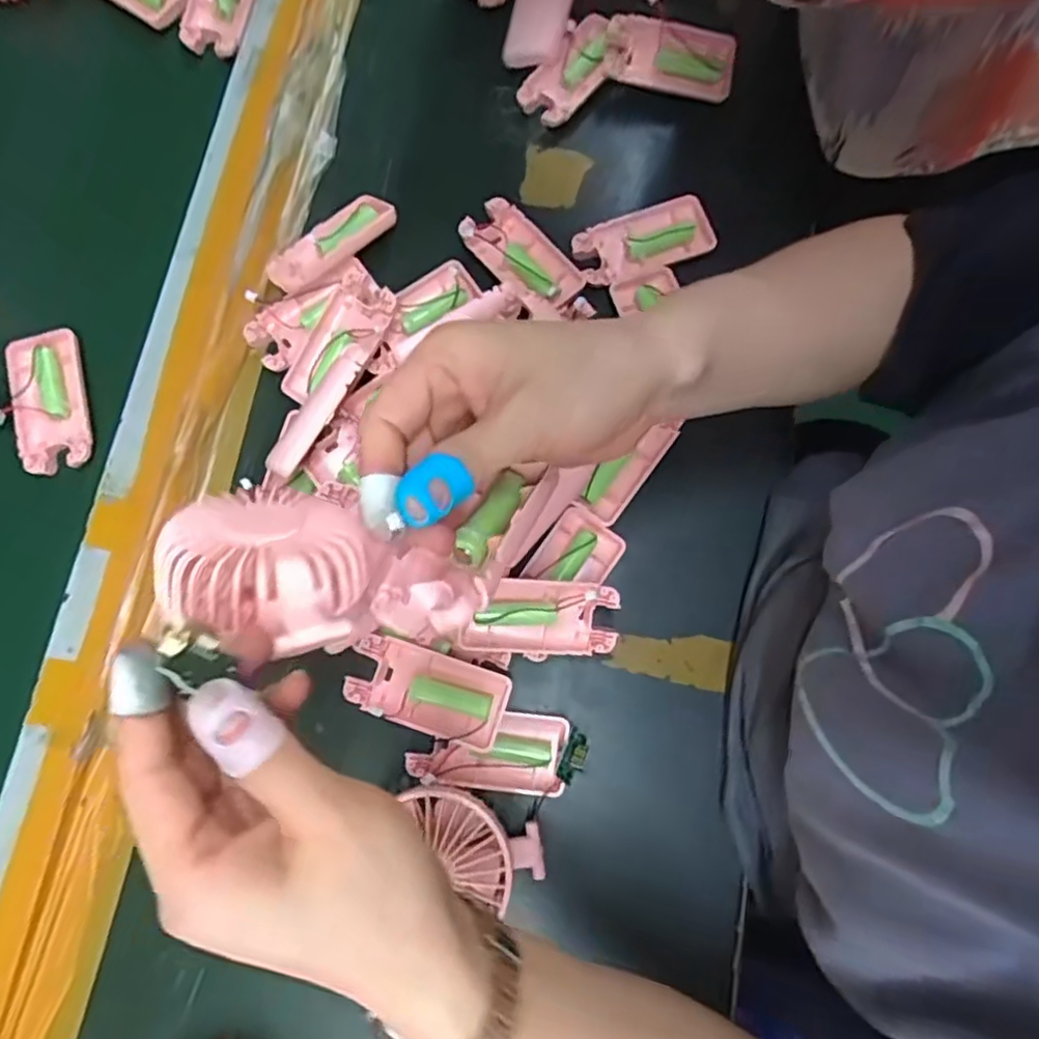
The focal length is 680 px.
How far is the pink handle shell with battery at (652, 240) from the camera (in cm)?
48.0
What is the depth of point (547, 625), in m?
0.401
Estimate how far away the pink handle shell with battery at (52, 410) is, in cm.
44.4
